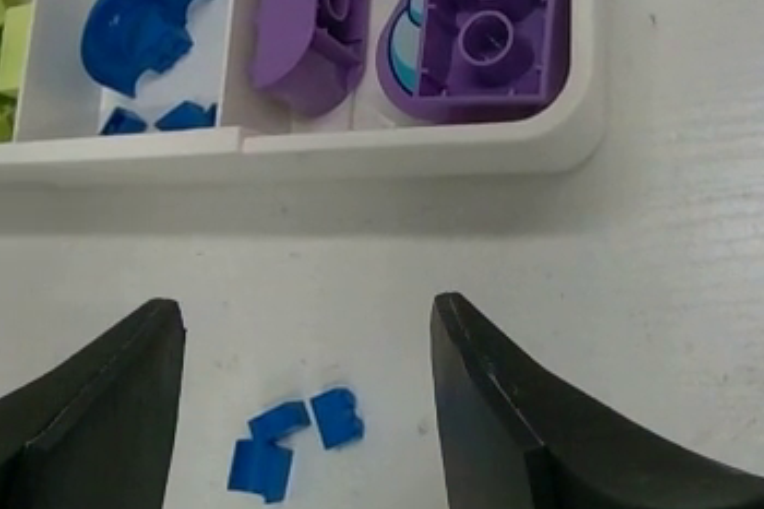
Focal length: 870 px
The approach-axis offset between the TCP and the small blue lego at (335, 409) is 3.5 cm.
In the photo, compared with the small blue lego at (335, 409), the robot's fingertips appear higher.
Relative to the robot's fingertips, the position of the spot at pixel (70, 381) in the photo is lower.
